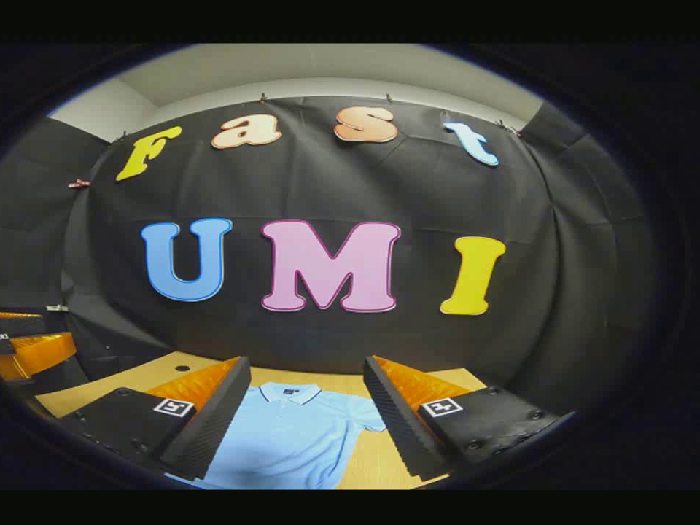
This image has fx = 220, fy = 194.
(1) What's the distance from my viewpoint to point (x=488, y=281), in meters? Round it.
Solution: 0.64 meters
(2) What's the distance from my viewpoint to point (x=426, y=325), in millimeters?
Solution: 645 millimeters
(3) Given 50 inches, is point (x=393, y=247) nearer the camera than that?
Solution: Yep
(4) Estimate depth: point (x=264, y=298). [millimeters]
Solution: 587 millimeters
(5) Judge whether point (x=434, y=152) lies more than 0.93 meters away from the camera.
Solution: Nope
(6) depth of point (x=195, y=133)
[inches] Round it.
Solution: 20 inches
